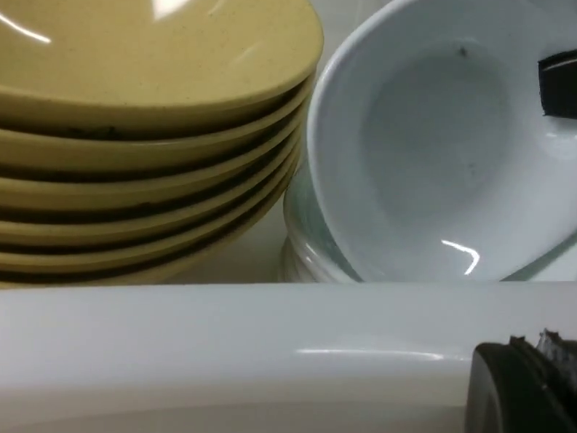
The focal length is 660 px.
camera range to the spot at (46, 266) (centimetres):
23.8
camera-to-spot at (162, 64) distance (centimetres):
34.1
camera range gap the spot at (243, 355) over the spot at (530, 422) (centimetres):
7.9
